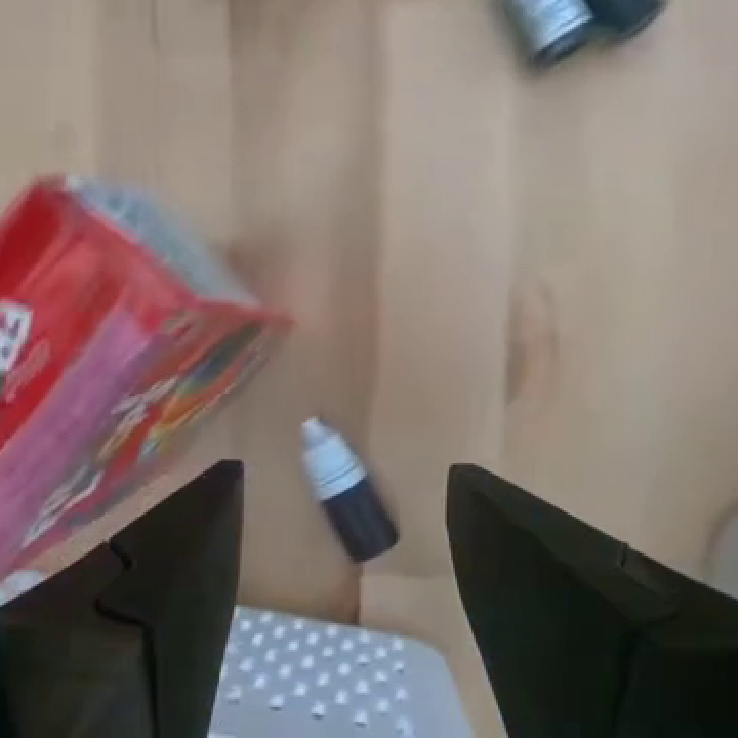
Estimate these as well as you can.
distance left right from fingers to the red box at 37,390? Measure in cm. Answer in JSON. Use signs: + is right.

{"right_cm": -5.5}

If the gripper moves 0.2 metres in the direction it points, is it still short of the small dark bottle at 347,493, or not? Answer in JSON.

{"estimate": false}

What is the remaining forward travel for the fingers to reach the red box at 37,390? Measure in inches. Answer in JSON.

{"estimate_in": 0.4}

